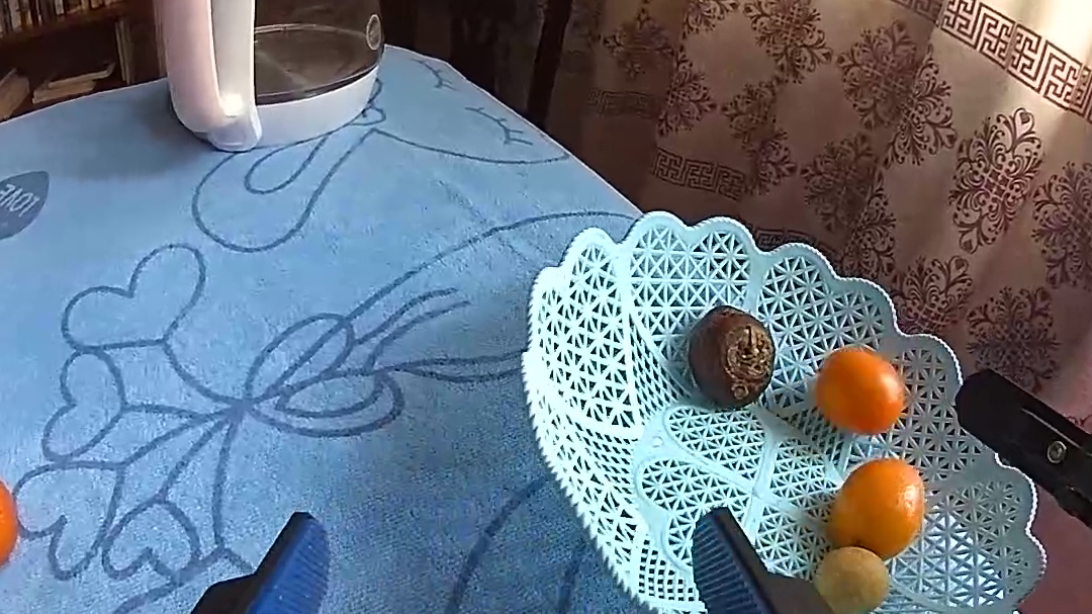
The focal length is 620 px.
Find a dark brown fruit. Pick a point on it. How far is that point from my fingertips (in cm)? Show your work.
Where the fingertips would meet: at (510, 517), depth ≈ 13.1 cm
Dark brown fruit: at (733, 354), depth ≈ 24.2 cm
Forward = object depth - fingertip depth = 24.2 - 13.1 = 11.1 cm
Right of the fingertips ≈ 9.1 cm
Down from the fingertips ≈ -3.5 cm
Total distance = sqrt(forward^2 + right^2 + down^2) = sqrt(11.1^2 + 9.1^2 + (-3.5)^2) = 14.8 cm
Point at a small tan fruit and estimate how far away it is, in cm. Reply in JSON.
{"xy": [852, 581], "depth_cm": 17.7}
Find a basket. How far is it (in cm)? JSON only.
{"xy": [585, 318], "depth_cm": 23.1}
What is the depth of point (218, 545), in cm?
18.1
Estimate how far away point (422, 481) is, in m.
0.212
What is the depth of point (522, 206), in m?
0.333
